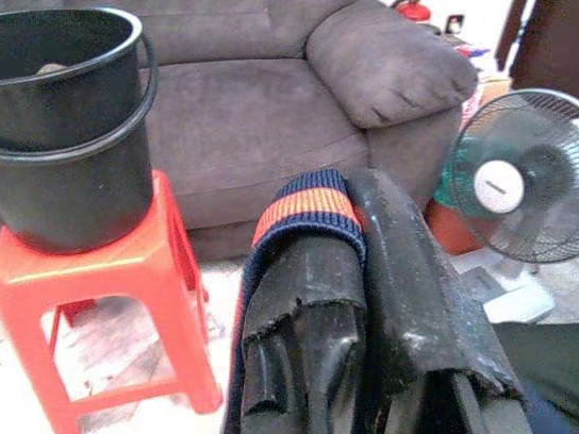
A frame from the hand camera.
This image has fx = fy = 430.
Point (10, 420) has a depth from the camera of 86.7 cm.
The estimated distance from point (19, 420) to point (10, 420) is 1.9 cm.
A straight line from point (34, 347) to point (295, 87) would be 77.0 cm long.
